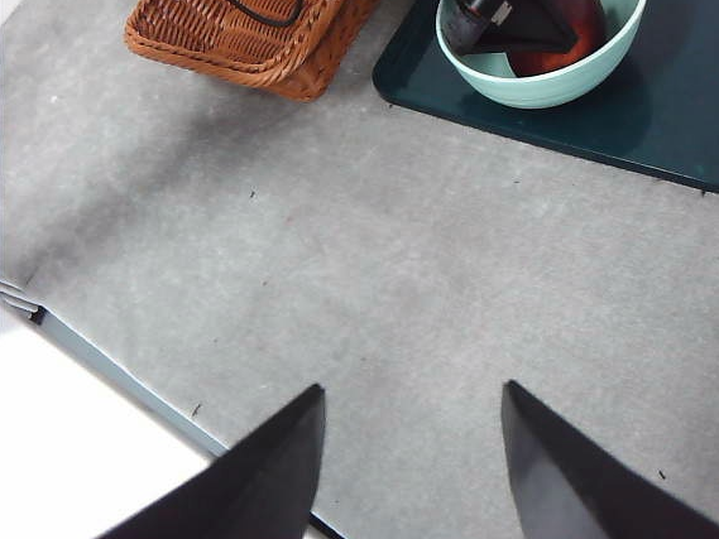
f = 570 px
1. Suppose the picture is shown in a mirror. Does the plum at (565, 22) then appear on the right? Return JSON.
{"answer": "no"}
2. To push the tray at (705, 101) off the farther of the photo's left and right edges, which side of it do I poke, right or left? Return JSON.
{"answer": "right"}
